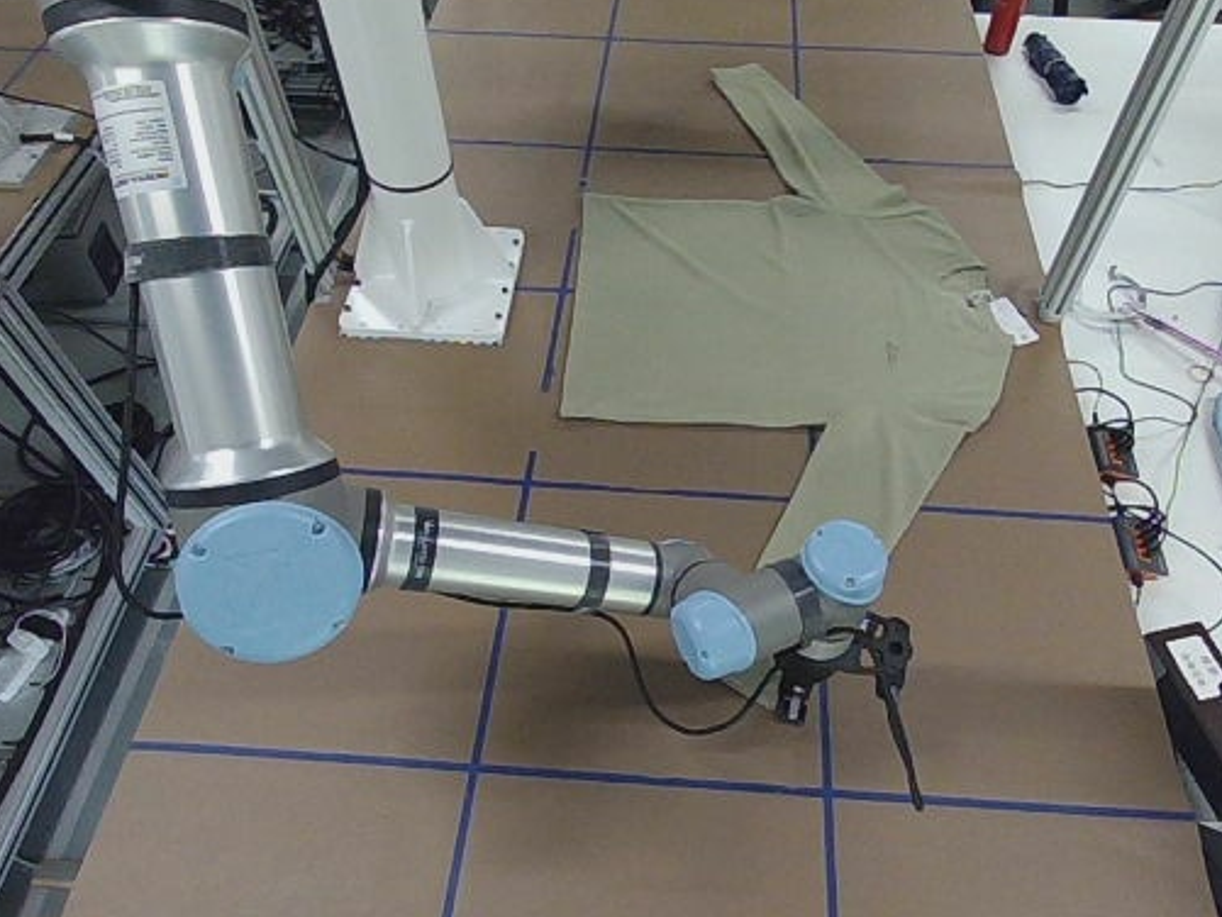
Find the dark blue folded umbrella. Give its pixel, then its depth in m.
(1045, 57), 2.045 m
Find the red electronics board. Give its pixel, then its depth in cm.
(1111, 445), 137.8 cm
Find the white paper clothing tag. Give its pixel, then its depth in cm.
(1008, 315), 144.5 cm
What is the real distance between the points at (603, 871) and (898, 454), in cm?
69.4
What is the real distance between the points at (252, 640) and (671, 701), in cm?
56.2
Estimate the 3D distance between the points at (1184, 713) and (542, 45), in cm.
175.0
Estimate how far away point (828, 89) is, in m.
1.843
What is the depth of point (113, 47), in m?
0.529
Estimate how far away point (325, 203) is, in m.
1.372
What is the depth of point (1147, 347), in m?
1.559
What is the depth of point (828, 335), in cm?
141.7
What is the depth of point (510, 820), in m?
0.986
